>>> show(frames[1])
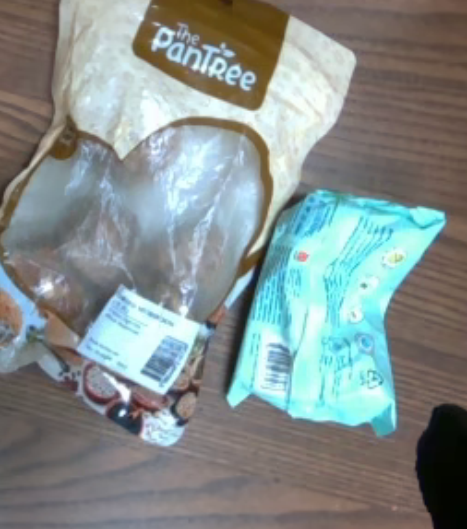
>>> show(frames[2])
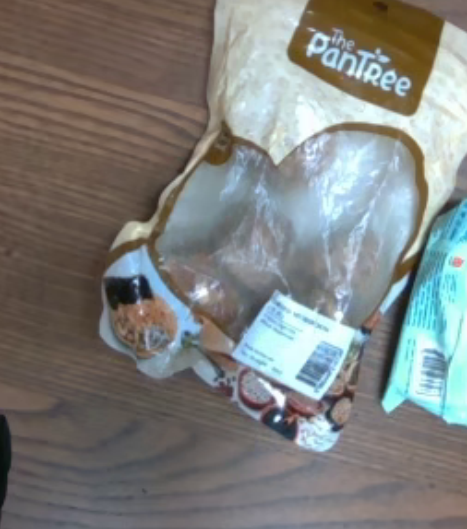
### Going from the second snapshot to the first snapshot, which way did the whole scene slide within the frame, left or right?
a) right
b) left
b

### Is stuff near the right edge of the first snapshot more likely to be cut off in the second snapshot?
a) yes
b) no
a

